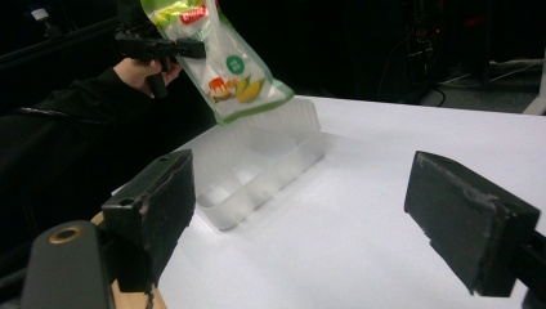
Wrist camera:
(1) Say the depth of the point at x=353, y=271. Roughly is fine.
Solution: 283 millimeters
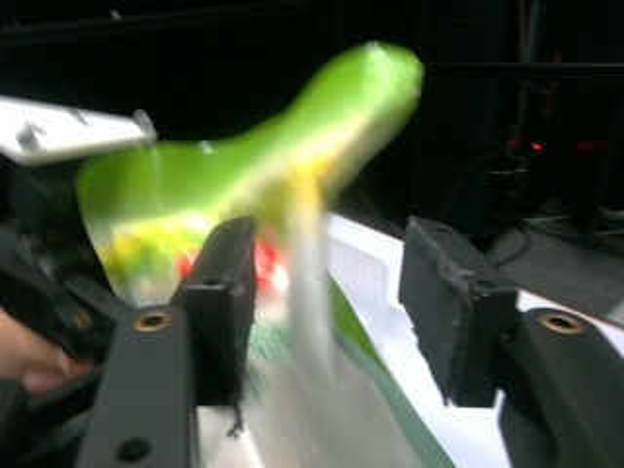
(2) Say the depth of the point at x=51, y=20. Roughly is fine.
Solution: 1011 millimeters
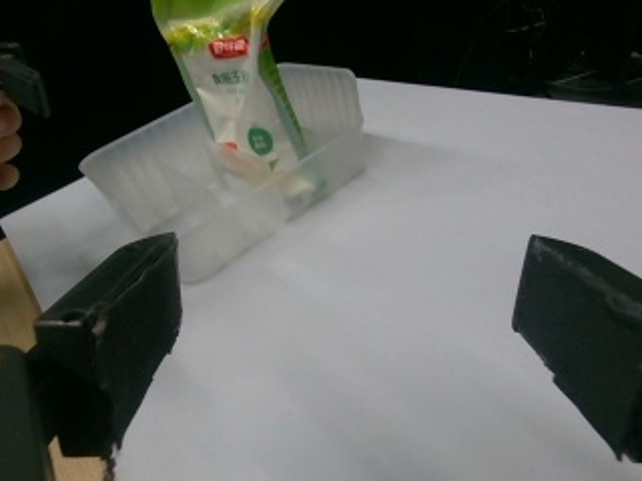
(3) Say the depth of the point at x=309, y=269. Roughly is fine.
Solution: 341 millimeters
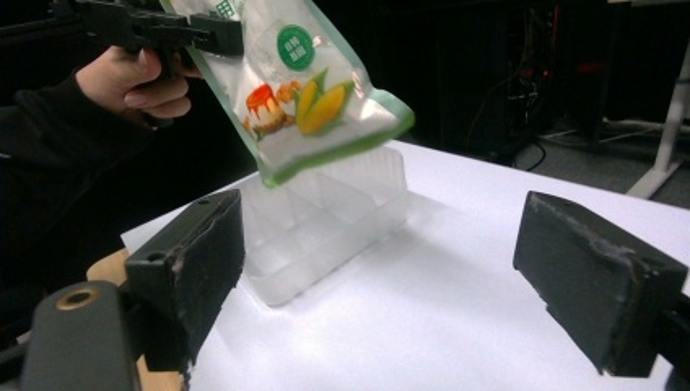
(4) Say the depth of the point at x=422, y=17. Roughly is fine.
Solution: 1516 millimeters
